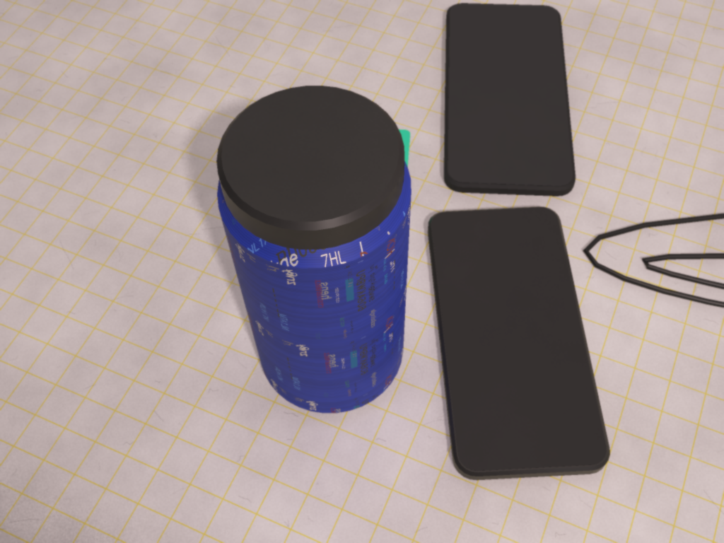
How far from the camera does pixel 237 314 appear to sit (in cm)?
42.2

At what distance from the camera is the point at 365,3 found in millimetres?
544

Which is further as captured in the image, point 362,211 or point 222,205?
point 222,205

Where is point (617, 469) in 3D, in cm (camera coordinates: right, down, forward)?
(11.5, 8.9, 37.5)

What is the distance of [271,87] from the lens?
506mm

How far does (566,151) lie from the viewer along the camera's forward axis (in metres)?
0.464

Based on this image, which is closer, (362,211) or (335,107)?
(362,211)

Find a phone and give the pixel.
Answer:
(513, 346)

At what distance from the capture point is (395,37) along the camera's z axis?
52.7 centimetres

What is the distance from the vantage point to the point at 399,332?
36.2cm

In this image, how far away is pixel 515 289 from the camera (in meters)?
0.417

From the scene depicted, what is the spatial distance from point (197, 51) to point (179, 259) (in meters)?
0.156

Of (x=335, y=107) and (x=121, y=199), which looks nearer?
(x=335, y=107)

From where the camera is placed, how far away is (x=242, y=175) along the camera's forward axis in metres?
0.277

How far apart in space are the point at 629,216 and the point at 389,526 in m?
0.211

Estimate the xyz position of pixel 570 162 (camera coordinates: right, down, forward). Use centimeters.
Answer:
(11.5, -6.0, 45.9)

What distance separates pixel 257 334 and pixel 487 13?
0.933ft

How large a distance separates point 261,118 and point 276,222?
1.75 inches
